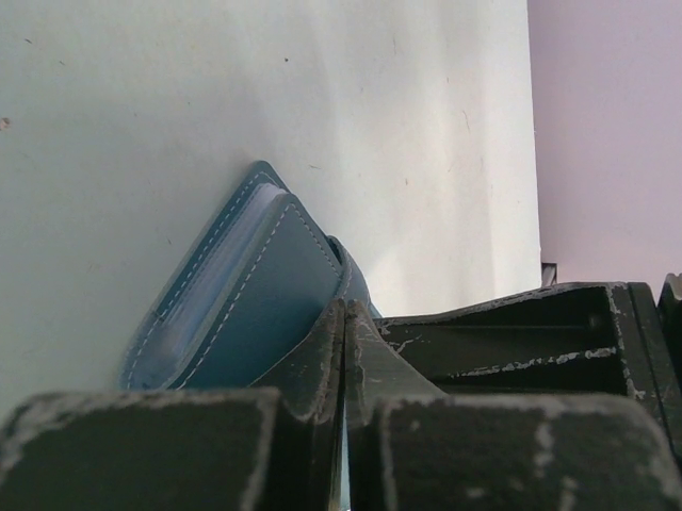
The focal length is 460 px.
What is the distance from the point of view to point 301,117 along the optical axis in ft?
0.54

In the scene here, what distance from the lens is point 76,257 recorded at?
103 mm

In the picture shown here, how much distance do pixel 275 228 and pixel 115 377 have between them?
54 mm

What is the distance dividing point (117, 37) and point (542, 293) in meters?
0.13

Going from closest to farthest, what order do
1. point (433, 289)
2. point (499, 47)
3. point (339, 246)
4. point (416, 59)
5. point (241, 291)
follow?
point (241, 291), point (339, 246), point (416, 59), point (433, 289), point (499, 47)

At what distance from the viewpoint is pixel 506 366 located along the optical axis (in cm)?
12.8

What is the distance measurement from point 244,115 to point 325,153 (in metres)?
0.04

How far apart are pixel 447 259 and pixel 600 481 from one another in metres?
0.26

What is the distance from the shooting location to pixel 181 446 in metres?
0.03

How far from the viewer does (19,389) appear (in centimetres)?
9.5

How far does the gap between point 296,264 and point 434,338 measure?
0.162 ft

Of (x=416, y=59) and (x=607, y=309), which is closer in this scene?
(x=607, y=309)

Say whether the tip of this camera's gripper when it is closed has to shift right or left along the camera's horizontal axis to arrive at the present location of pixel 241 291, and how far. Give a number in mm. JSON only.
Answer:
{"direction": "left", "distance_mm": 26}

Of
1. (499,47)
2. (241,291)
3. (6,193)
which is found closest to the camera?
(6,193)

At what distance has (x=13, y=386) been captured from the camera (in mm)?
94

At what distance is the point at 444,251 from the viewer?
0.28 m

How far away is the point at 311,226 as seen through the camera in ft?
0.46

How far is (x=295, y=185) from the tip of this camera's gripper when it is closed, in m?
0.05

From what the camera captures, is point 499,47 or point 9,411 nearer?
point 9,411

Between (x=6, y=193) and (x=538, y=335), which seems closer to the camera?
(x=6, y=193)

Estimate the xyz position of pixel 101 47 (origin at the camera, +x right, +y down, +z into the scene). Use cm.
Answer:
(-5.5, -4.8, 10.5)

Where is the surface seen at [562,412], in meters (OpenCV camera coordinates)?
(0.016, 0.011, 0.032)

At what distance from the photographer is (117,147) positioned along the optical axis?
10.9 centimetres

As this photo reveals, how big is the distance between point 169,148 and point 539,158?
0.53 metres

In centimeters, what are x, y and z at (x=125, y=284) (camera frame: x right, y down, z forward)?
(-5.3, 0.7, 11.3)

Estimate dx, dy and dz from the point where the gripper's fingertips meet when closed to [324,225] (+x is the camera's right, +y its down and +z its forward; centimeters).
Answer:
(-0.7, -3.0, 3.0)

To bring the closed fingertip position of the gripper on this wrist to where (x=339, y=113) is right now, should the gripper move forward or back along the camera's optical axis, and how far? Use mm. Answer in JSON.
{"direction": "forward", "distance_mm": 35}
